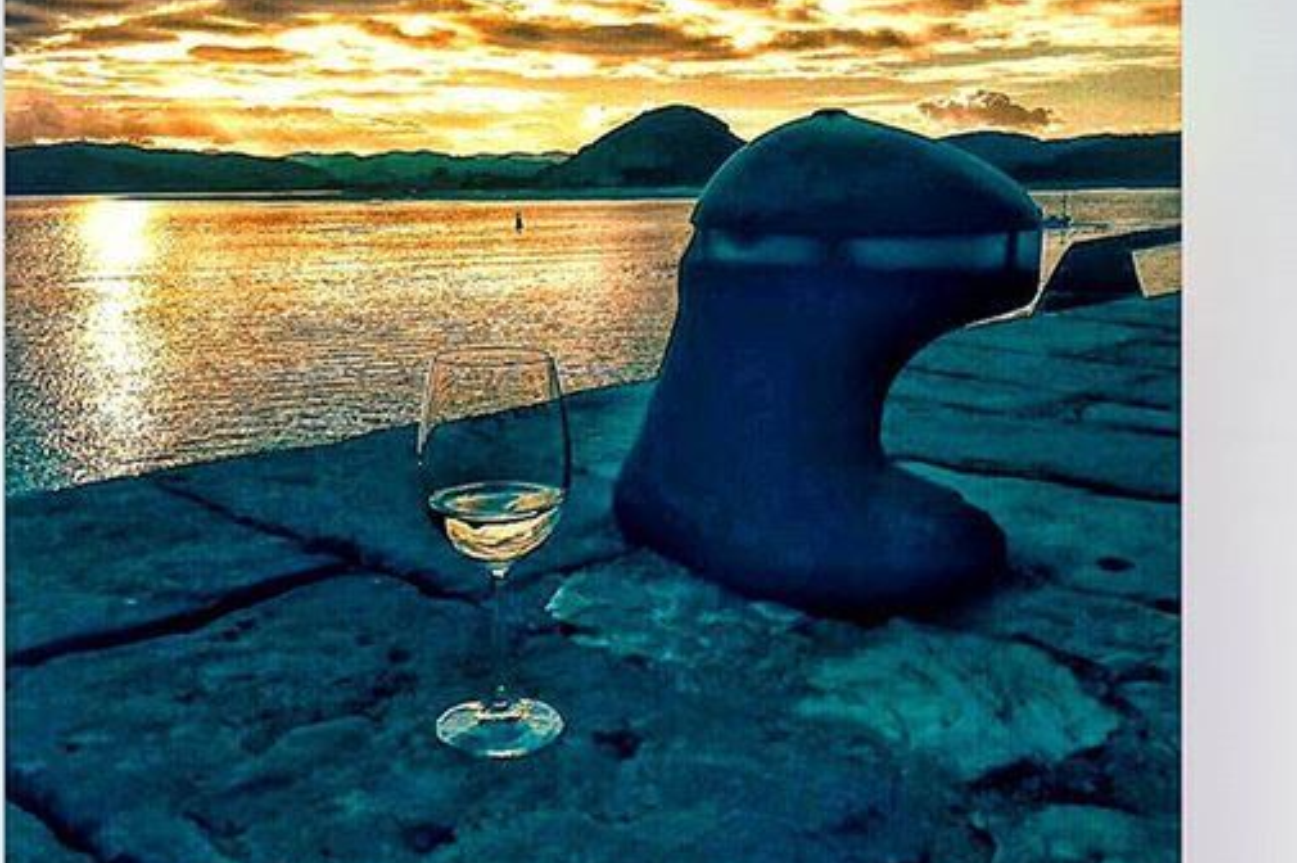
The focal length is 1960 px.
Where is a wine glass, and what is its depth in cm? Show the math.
Position in the image: (494, 507)
Edges: (489, 348), (499, 758)
Apparent size = √((499 − 489)² + (758 − 348)²) = 410 px
Actual size ≈ 21.0 cm
Depth = focal length × actual size ÷ apparent size = 1960 × 21.0 ÷ 410 = 100.4 cm
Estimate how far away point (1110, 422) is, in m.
1.228
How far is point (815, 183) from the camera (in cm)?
111.1
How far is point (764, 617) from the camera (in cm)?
109.0
